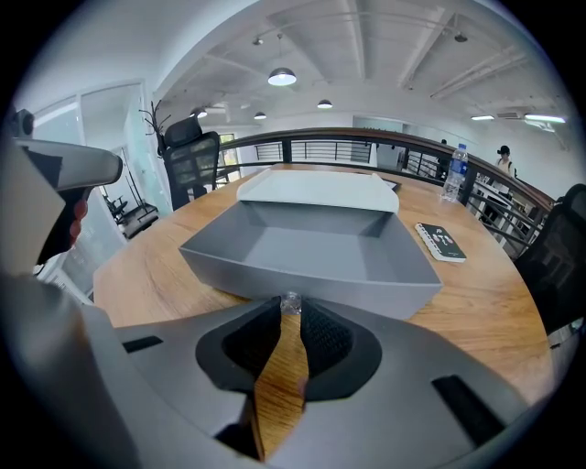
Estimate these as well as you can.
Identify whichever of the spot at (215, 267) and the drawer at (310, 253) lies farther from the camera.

the drawer at (310, 253)

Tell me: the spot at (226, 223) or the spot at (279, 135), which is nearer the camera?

the spot at (226, 223)

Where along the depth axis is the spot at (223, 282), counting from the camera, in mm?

132 millimeters

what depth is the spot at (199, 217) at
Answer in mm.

319 millimeters

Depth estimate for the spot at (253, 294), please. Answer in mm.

127 millimeters

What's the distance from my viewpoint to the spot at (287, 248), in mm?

193 millimeters

